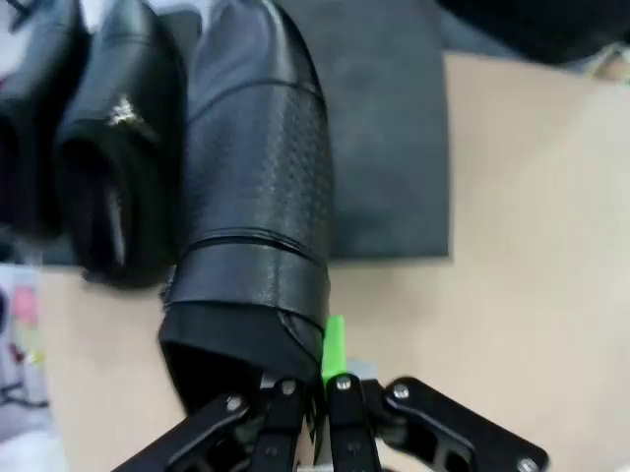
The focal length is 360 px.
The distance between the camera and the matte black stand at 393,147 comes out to 29.4 centimeters.
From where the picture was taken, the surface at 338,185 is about 30.0 centimeters away.
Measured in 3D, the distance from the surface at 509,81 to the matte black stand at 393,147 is 23.4 centimeters.
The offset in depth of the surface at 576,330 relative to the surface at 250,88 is 20.1 centimeters.
